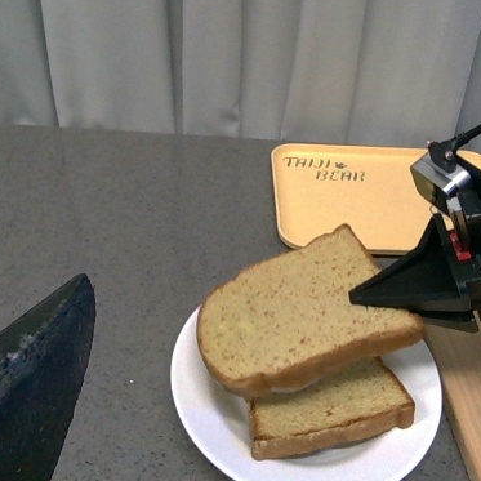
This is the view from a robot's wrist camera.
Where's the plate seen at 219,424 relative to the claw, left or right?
Left
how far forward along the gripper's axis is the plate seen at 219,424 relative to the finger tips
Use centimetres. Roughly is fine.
14 centimetres
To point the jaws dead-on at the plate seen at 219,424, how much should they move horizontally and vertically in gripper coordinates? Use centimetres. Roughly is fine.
4 centimetres left, 23 centimetres down
